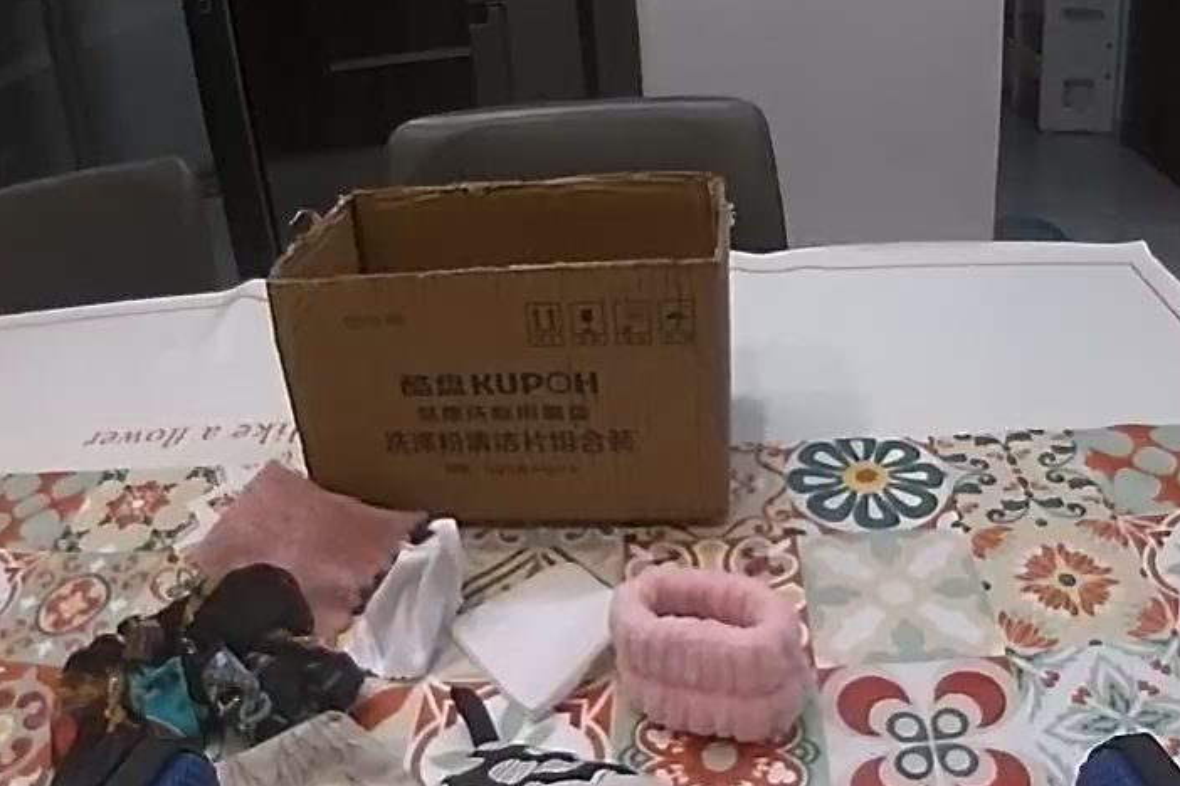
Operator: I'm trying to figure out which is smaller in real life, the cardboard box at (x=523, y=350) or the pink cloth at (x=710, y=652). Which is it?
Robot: the pink cloth
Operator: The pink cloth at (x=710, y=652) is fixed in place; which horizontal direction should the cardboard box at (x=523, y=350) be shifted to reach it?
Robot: right
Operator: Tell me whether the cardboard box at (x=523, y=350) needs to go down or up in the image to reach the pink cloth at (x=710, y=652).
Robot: down
